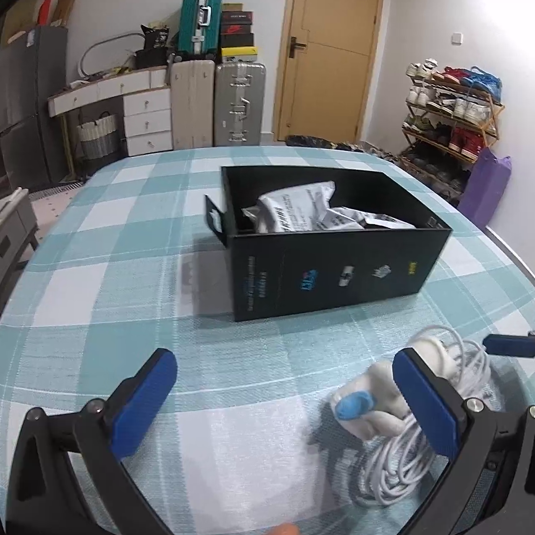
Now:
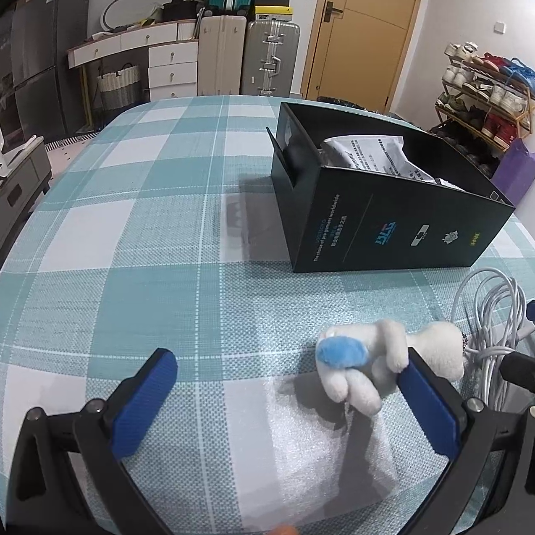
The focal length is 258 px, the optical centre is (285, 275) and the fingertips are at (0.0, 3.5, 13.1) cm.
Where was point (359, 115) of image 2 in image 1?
[294, 166]
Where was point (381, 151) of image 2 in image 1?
[310, 202]
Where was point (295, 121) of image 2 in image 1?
[226, 188]
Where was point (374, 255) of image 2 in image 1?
[305, 299]
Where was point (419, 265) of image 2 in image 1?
[357, 301]
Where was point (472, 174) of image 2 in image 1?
[411, 204]
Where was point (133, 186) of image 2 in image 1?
[106, 250]
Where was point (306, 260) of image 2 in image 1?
[242, 311]
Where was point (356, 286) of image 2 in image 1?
[291, 328]
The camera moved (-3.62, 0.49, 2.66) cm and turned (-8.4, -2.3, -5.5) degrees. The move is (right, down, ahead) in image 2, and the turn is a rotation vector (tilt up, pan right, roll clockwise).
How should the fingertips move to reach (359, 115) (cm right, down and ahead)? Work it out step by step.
Same point in image 1: (294, 166)
Lens distortion: too large to triangulate
Depth: about 18.8 cm
Right of the camera: about 6.5 cm
Down from the camera: about -14.0 cm
From the fingertips = (right, down, depth) - fingertips = (6.5, -14.0, 18.8) - (0.0, 3.5, 13.1) = (6.5, -17.5, 5.7) cm
If I closed now, would that point be between the fingertips? no
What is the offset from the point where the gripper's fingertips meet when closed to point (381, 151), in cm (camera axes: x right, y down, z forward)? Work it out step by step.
Same point in image 1: (310, 202)
Lens distortion: too large to triangulate
Depth: about 16.5 cm
Right of the camera: about 7.1 cm
Down from the camera: about -9.1 cm
From the fingertips = (right, down, depth) - fingertips = (7.1, -9.1, 16.5) - (0.0, 3.5, 13.1) = (7.1, -12.6, 3.4) cm
If I closed now, would that point be between the fingertips? no
